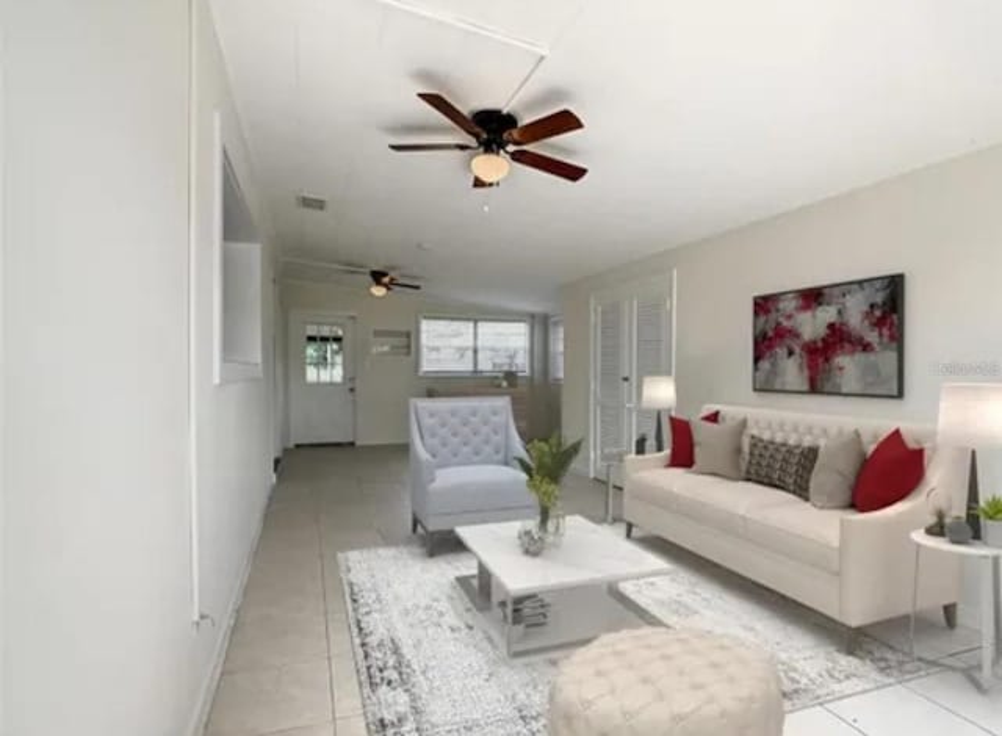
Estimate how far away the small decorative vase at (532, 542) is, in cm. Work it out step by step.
Endpoints: (531, 525), (531, 556)
True size ≈ 14.4 cm
Apparent size = 556 − 525 = 31 px
Focal length ≈ 560 px
Depth = focal length × true size ÷ apparent size = 560 × 14.4 ÷ 31 = 260.1 cm
